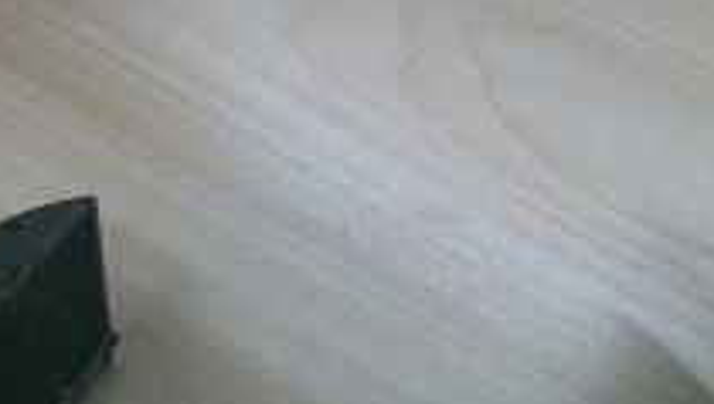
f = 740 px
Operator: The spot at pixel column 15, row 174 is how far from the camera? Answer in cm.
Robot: about 11.3 centimetres
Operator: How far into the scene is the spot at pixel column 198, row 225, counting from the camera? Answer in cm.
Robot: about 11.1 centimetres
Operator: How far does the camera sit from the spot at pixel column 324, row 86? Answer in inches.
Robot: about 4.9 inches
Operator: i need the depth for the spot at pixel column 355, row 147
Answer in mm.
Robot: about 120 millimetres
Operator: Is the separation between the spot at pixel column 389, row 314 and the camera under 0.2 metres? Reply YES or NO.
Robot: YES
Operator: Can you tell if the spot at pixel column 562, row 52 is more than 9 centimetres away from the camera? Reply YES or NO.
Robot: YES
